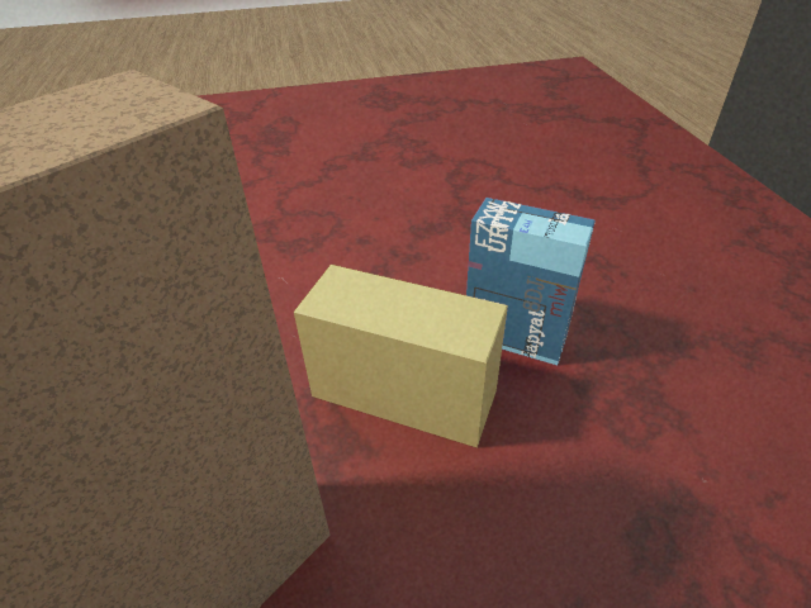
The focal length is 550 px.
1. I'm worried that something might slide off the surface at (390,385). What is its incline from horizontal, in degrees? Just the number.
90
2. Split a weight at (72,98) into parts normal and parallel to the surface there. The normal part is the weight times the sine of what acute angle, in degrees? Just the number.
90
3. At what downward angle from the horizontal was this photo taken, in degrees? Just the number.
42
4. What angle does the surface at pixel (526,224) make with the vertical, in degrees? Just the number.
89
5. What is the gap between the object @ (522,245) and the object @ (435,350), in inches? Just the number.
1.7
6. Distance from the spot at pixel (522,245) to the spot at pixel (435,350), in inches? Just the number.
3.9
